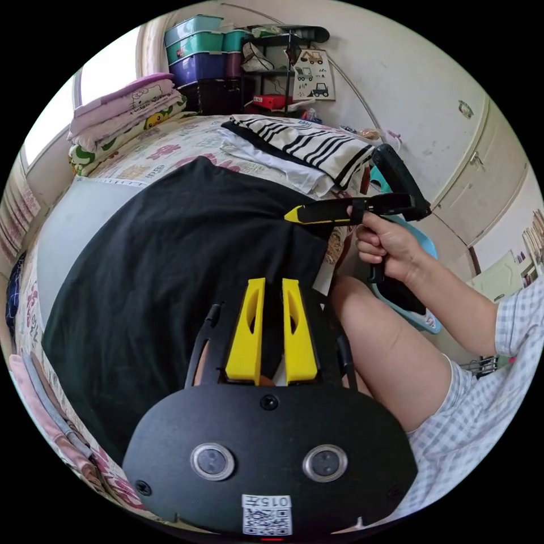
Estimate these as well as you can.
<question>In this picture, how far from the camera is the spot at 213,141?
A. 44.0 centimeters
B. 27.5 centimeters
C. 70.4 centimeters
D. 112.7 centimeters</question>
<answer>A</answer>
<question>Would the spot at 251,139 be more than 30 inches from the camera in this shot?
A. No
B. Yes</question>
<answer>A</answer>
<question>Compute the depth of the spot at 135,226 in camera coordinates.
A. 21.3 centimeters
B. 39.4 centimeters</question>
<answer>A</answer>
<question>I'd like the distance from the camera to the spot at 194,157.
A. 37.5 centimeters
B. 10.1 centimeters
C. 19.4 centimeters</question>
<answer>A</answer>
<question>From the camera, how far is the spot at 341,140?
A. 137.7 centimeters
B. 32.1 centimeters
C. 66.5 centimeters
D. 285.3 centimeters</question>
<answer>B</answer>
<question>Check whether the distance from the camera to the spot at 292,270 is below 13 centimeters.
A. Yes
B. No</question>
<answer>B</answer>
